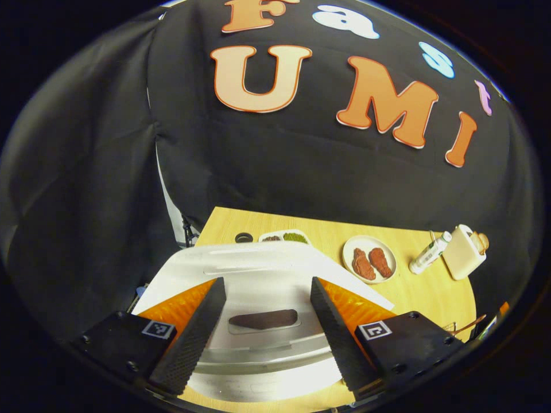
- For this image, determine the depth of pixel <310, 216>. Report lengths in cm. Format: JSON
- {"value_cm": 78.6}
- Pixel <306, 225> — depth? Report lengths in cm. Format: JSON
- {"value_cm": 64.9}
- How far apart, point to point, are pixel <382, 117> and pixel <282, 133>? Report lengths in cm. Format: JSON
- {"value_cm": 35.3}
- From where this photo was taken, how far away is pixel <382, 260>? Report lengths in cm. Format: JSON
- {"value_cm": 51.2}
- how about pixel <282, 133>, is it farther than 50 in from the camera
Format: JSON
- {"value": false}
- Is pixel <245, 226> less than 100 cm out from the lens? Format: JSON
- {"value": true}
